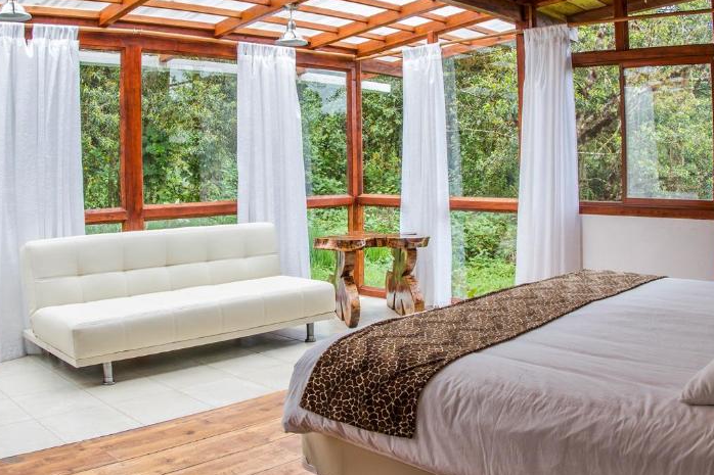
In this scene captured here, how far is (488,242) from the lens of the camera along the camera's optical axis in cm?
627

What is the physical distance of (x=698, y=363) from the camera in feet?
7.92

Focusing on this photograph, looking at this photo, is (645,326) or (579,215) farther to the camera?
(579,215)

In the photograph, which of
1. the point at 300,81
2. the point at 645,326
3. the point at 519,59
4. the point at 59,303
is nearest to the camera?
the point at 645,326

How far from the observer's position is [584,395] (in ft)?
6.91

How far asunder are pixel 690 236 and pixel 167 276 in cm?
361

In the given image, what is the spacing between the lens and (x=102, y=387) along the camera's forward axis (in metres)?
4.32

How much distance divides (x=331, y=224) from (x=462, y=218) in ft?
4.55

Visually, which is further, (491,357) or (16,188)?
(16,188)

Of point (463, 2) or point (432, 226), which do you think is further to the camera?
point (432, 226)

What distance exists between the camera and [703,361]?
244 centimetres

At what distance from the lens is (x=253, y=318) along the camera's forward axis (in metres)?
4.97

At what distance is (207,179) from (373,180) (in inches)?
70.8

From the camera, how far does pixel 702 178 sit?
4.88 m

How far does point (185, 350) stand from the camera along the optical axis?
5.20m

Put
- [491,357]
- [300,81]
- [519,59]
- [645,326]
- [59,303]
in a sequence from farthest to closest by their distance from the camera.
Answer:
[300,81], [519,59], [59,303], [645,326], [491,357]

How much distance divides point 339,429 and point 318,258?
4.35 meters

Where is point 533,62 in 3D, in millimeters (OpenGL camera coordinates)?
(1319, 1309, -5498)

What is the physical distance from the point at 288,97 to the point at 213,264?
1.69 m

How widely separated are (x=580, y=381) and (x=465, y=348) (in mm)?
465

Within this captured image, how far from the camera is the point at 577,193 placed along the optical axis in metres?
5.48

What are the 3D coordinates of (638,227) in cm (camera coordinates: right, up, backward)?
(196, 7, -516)

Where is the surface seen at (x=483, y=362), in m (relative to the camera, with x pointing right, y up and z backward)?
(0.41, -0.41, -2.42)
